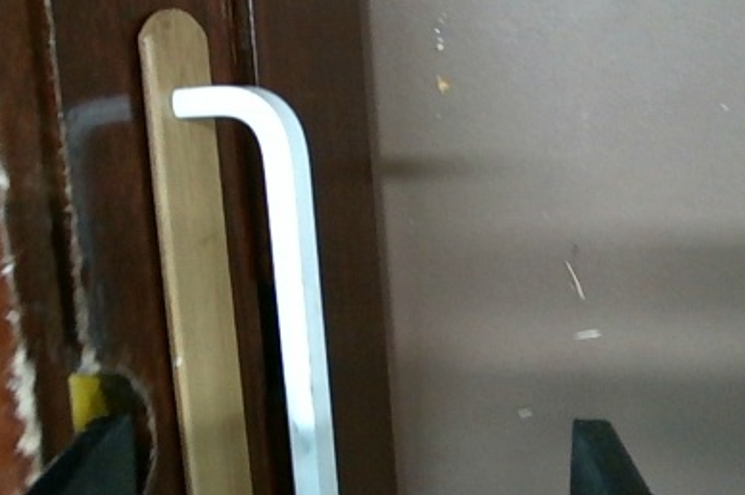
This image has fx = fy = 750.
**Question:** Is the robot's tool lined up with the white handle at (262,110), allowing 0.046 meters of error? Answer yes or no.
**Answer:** No.

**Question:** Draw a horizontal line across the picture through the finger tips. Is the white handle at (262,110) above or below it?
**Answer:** Above.

